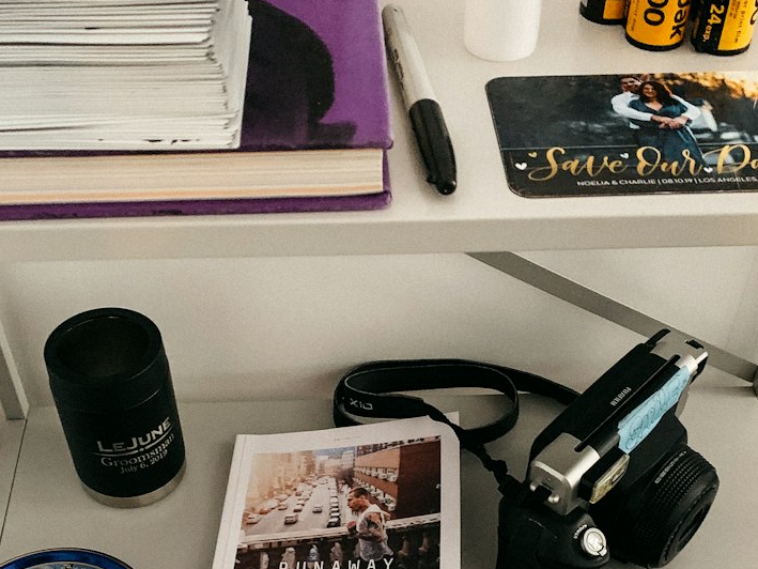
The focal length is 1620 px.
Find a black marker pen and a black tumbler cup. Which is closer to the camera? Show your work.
Black marker pen: pixel (420, 102), depth ≈ 70.7 cm
Black tumbler cup: pixel (117, 405), depth ≈ 92.5 cm
Depths: 70.7 < 92.5
Closer: black marker pen
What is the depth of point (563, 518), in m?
0.88
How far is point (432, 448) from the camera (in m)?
1.03
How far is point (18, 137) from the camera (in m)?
0.66
